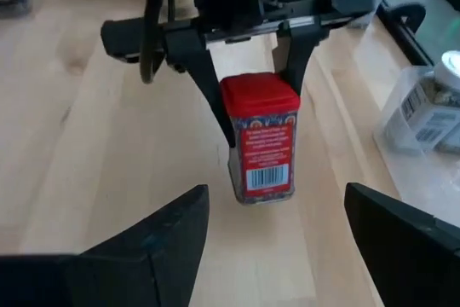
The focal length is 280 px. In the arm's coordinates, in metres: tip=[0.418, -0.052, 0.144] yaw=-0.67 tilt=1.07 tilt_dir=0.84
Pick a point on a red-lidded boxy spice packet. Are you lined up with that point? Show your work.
Red-lidded boxy spice packet: at (261, 140)
Going straight down, the gripper lands at: (240, 295)
Error right in the picture ≈ 0.000 m
Error up in the picture ≈ 0.065 m
Picture right, in the arm's axes = (cos(yaw), sin(yaw)) = (cos(-0.67), sin(-0.67)) = (0.784, -0.621)
Picture up, in the arm's axes = (-sin(yaw), cos(yaw)) = (0.621, 0.784)
Move = error right × picture right + error up × picture up = 0.000 × (0.784, -0.621) + 0.065 × (0.621, 0.784) = (0.040, 0.051) m
Target = tip + move = (0.418, -0.052) + (0.040, 0.051) = (0.458, -0.001) m
Length of the move = √(0.040² + 0.051²) = 0.065 m
Lined up (within 0.02 m)? 0.065 ≥ 0.02, so no
